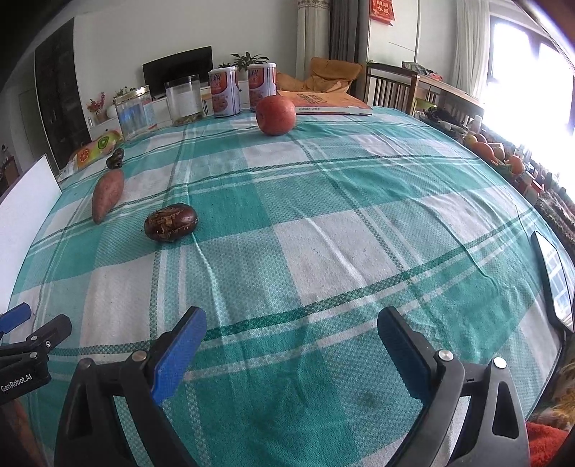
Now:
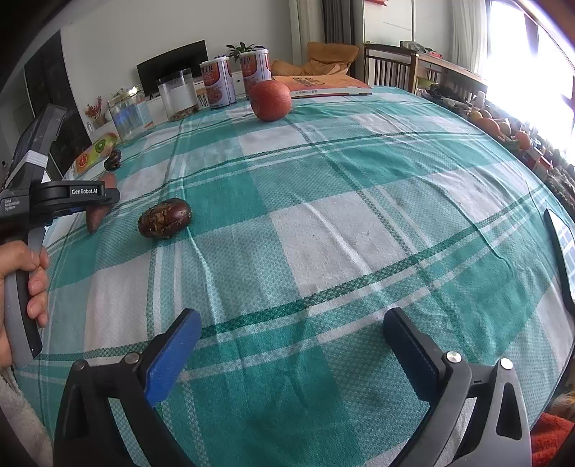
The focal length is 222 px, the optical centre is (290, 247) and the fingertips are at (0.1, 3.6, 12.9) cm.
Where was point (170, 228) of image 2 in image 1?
[177, 232]
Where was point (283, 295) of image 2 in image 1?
[286, 303]
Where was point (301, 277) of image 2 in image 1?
[303, 287]
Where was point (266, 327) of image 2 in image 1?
[270, 332]
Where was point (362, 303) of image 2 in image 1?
[359, 312]
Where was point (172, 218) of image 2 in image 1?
[179, 223]
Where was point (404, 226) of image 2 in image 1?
[398, 244]
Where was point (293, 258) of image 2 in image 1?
[295, 269]
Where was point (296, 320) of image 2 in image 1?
[298, 326]
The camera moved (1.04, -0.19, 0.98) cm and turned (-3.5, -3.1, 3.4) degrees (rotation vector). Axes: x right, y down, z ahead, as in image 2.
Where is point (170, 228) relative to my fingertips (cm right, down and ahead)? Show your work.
Same point in image 1: (177, 232)
Lens distortion: too large to triangulate
Depth by eye ≈ 15.0 cm
Right of the camera ≈ -9.1 cm
Down from the camera ≈ -1.4 cm
Offset = (right, down, depth) - fingertips = (-9.1, -1.4, 15.0) - (0.1, 3.6, 12.9) = (-9.2, -5.0, 2.1) cm
Is that point where the fingertips would close? no
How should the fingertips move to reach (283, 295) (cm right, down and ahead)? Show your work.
Same point in image 1: (286, 303)
Lens distortion: small
With the camera's turn undone = (286, 303) rotated by (3.5, 3.1, -3.4) degrees = (301, 289)
Parallax in x = 301 - 283 = 18 px
Pixels from centre = 301 - 290 = 11 px
Depth = (focal length × move right - pixels from centre × move ahead) / parallax = (222 × 1.04 - 11 × 0.98) / 18 = (230.88 - 10.78) / 18 = 220.1 / 18 = 12.2 cm
Right of the camera = (x - centre x) × depth / focal length = (283 - 290) × 12.2 / 222 = -0.4 cm
Down from the camera = (y - centre y) × depth / focal length = (295 - 247) × 12.2 / 222 = 2.6 cm
Offset = (right, down, depth) - fingertips = (-0.4, 2.6, 12.2) - (0.1, 3.6, 12.9) = (-0.5, -1.0, -0.7) cm
Is that point where the fingertips would close? maybe
